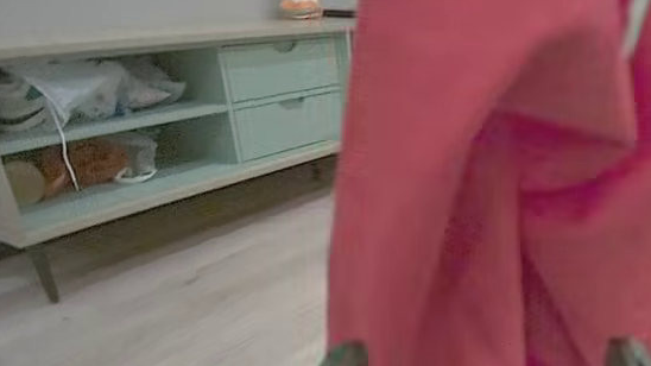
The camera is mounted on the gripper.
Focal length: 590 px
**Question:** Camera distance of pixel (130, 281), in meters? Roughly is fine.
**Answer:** 1.55m

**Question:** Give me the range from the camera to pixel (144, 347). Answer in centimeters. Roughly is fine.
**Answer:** 123cm

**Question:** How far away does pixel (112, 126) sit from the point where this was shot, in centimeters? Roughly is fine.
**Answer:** 154cm

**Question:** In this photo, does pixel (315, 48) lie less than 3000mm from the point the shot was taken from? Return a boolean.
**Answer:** true

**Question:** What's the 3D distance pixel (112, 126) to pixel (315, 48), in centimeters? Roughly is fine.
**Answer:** 62cm

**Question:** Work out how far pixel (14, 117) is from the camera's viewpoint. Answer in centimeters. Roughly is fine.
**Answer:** 145cm

